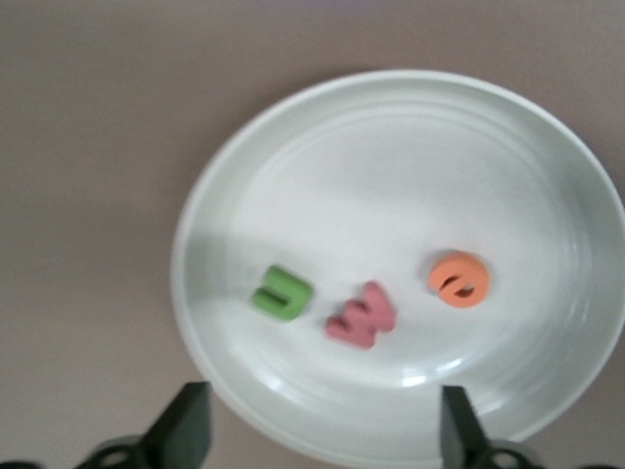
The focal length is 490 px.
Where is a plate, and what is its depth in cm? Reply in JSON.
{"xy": [435, 172], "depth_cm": 21.5}
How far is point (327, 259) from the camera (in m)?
0.235
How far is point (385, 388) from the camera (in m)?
0.263
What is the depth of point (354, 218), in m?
0.226
